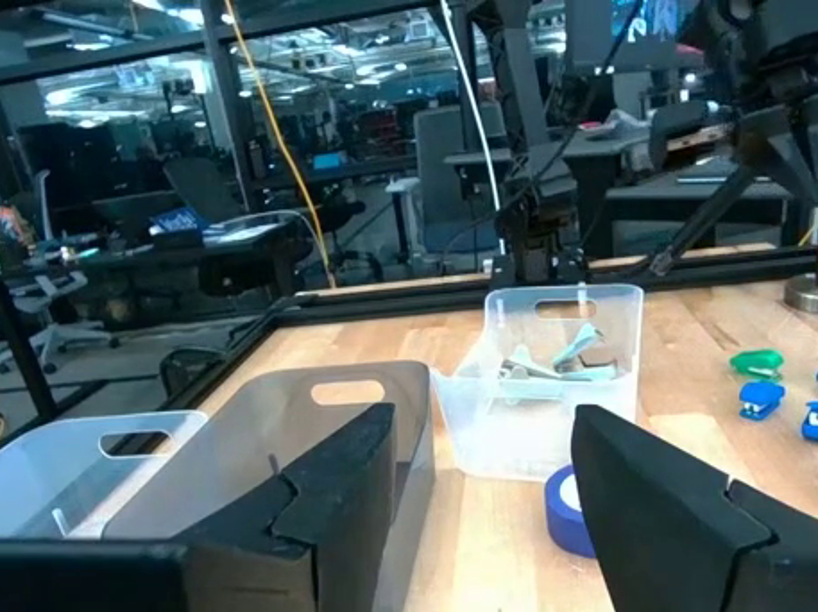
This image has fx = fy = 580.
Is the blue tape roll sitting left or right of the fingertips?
right

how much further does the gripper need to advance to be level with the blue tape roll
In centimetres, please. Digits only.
21

